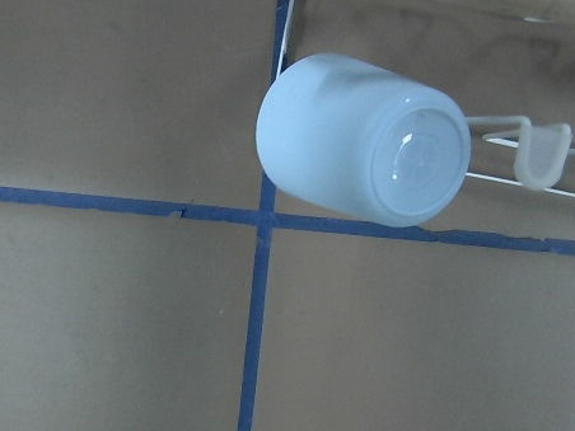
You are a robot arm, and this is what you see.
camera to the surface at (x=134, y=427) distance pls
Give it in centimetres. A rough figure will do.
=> 41 centimetres
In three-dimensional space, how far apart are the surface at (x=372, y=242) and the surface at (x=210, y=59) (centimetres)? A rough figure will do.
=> 16 centimetres
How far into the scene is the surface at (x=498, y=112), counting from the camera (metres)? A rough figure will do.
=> 0.39 metres
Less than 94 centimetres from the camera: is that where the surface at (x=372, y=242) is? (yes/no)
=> yes
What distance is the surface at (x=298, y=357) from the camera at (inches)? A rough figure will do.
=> 16 inches
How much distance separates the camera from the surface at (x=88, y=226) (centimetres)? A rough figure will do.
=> 39 centimetres
